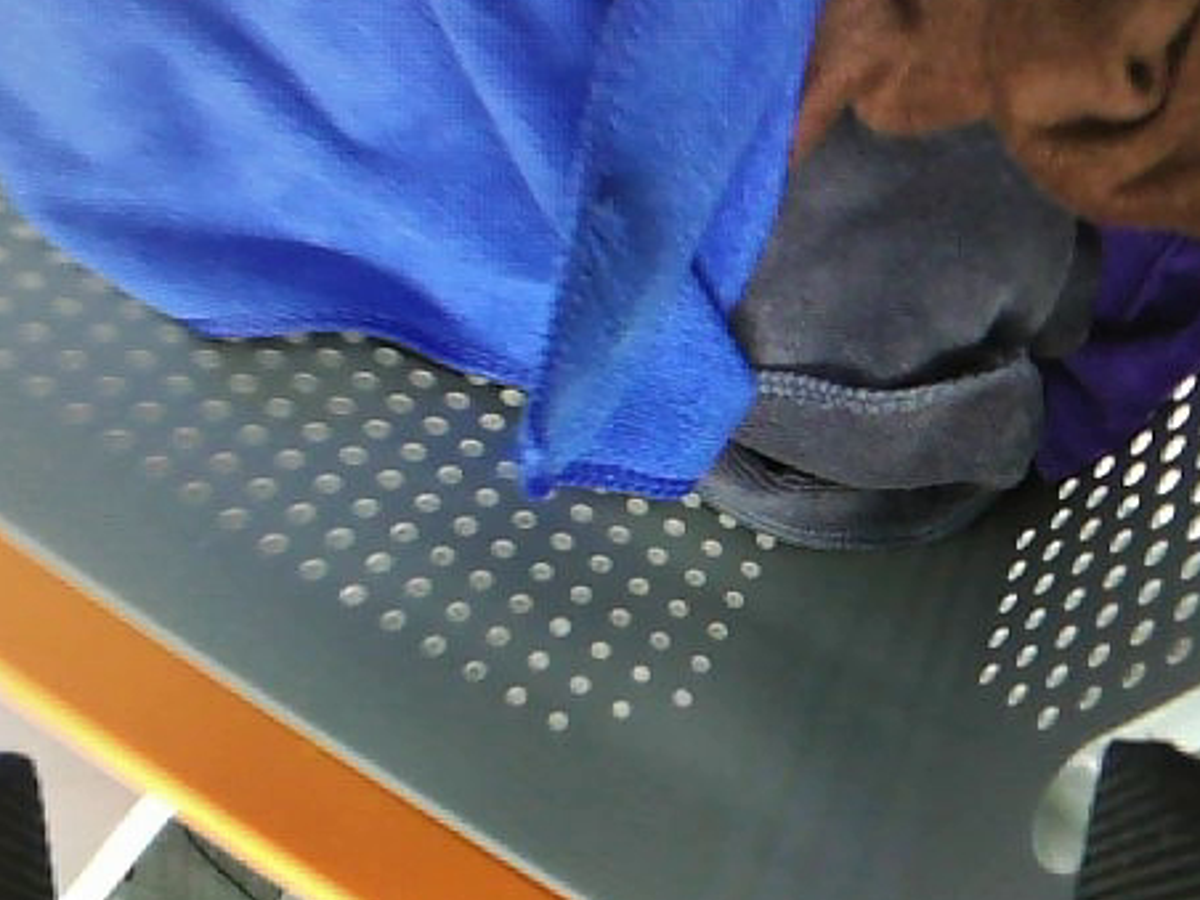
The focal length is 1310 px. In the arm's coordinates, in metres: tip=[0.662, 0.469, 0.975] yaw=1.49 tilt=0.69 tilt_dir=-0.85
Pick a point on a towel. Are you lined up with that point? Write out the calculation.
Towel: at (256, 134)
Going straight down, the gripper lands at: (1087, 13)
Error right in the image ≈ -0.152 m
Error up in the image ≈ -0.050 m
Image right, in the arm's axes = (cos(yaw), sin(yaw)) = (cos(1.49), sin(1.49)) = (0.081, 0.997)
Image up, in the arm's axes = (-sin(yaw), cos(yaw)) = (-0.997, 0.081)
Move = error right · image right + error up · image up = -0.152 · (0.081, 0.997) + (-0.050) · (-0.997, 0.081) = (0.038, -0.156) m
Target = tip + move = (0.662, 0.469) + (0.038, -0.156) = (0.700, 0.313) m
Length of the move = √(0.038² + (-0.156)²) = 0.161 m
Lined up (within 0.02 m)? 0.161 ≥ 0.02, so no
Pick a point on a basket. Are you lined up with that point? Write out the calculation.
Basket: at (388, 688)
Going straight down, the gripper lands at: (1087, 13)
Error right in the image ≈ -0.074 m
Error up in the image ≈ -0.114 m
Image right, in the arm's axes = (cos(yaw), sin(yaw)) = (cos(1.49), sin(1.49)) = (0.081, 0.997)
Image up, in the arm's axes = (-sin(yaw), cos(yaw)) = (-0.997, 0.081)
Move = error right · image right + error up · image up = -0.074 · (0.081, 0.997) + (-0.114) · (-0.997, 0.081) = (0.108, -0.083) m
Target = tip + move = (0.662, 0.469) + (0.108, -0.083) = (0.770, 0.386) m
Length of the move = √(0.108² + (-0.083)²) = 0.136 m
Lined up (within 0.02 m)? 0.136 ≥ 0.02, so no
